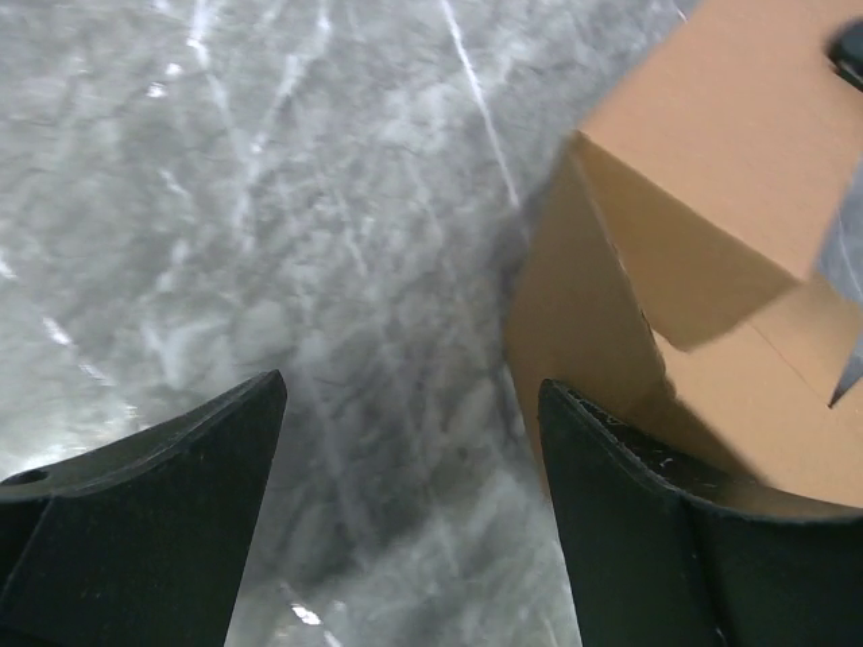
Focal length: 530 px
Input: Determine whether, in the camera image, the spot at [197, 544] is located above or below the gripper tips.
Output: below
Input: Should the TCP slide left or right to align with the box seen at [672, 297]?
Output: right
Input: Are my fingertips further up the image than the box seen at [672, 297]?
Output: no
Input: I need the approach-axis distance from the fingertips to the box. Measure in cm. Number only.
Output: 1.2
